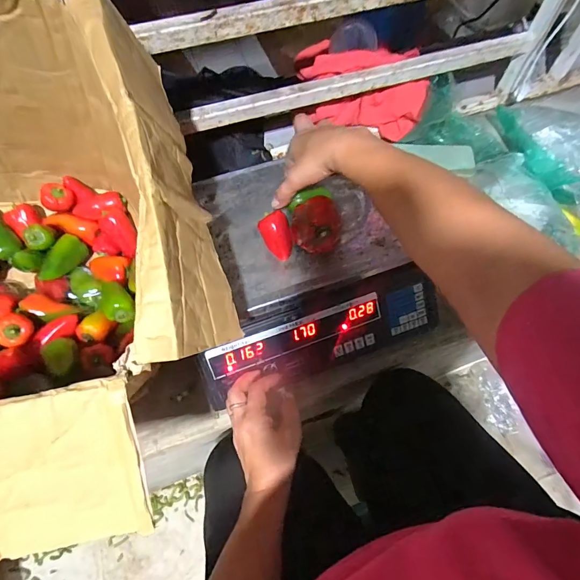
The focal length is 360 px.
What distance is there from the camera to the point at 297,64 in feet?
2.155

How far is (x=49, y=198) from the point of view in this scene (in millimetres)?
501

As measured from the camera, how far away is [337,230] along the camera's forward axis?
1.416ft

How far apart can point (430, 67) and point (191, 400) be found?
65.4cm

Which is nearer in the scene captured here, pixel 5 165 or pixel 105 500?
pixel 105 500

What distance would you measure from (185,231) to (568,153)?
64.3 cm

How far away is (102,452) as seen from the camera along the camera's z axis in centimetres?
24.8

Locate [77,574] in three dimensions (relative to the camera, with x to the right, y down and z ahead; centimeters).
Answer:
(-45.7, 61.0, 76.8)

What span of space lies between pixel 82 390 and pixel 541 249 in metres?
0.307

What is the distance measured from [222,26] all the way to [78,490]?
0.510 meters

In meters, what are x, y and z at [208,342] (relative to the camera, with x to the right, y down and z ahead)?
(-0.070, 0.045, 0.305)

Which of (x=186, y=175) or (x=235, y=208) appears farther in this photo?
(x=235, y=208)

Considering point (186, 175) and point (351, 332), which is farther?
point (351, 332)

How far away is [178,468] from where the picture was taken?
2.804 ft

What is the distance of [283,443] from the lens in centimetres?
38.3

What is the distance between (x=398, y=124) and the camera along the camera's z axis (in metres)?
0.674

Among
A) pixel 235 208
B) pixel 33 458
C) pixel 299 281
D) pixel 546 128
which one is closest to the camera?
pixel 33 458

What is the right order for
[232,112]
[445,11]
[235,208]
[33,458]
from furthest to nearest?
[445,11], [232,112], [235,208], [33,458]

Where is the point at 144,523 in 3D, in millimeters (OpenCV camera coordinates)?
(-106, 170, 260)

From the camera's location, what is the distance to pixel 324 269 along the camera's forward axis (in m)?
0.461

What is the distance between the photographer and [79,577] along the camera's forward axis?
30.20 inches

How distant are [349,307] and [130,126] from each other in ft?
1.047

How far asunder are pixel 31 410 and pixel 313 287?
0.309 m
